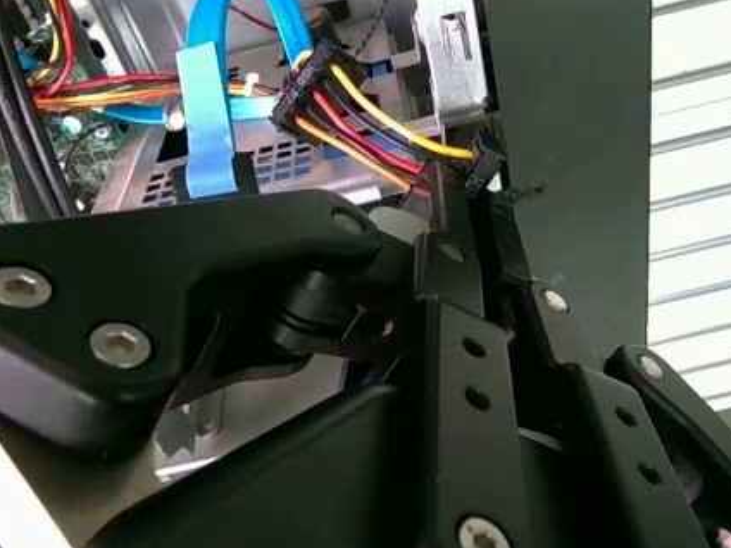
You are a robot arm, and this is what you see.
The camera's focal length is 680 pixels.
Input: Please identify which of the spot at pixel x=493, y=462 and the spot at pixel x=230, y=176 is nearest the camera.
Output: The spot at pixel x=493, y=462
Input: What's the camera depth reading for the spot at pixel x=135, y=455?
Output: 7.4 cm
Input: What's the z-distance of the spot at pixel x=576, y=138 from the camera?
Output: 15.9 cm
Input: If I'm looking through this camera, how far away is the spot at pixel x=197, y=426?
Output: 27.1 cm
